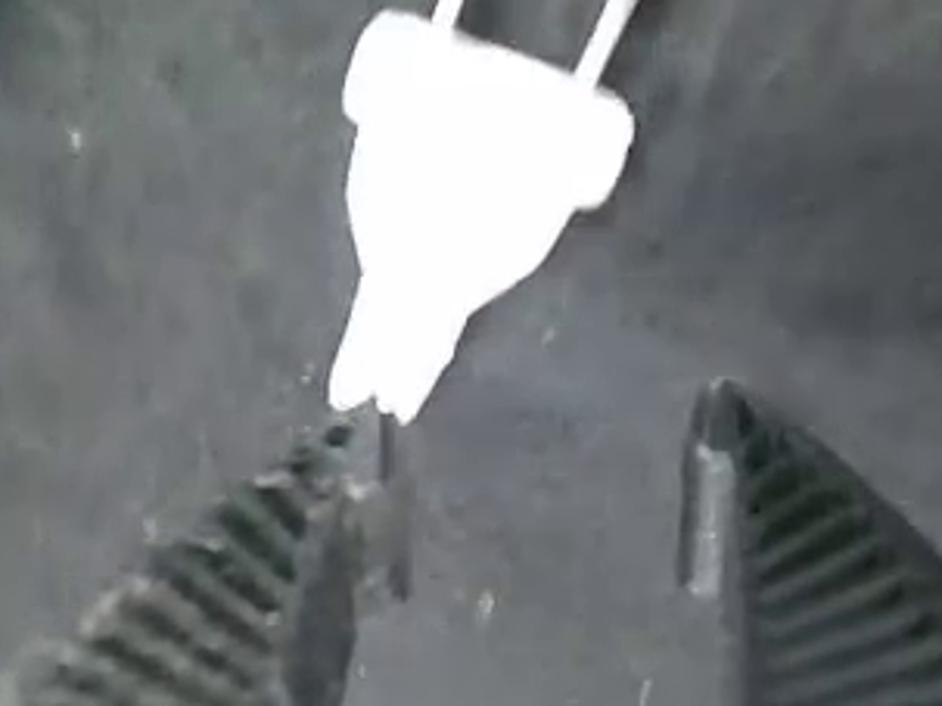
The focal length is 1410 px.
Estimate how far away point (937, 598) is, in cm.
10.2
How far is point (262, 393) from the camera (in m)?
0.15
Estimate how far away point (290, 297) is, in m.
0.14
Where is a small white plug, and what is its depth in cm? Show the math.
Position in the image: (486, 144)
Endpoints: (354, 155), (617, 177)
Size in the image = sqrt((617 - 354)^2 + (177 - 155)^2) = 264 px
Real size ≈ 2.4 cm
Depth = focal length * real size / size in the image = 1410 * 2.4 / 264 = 12.8 cm
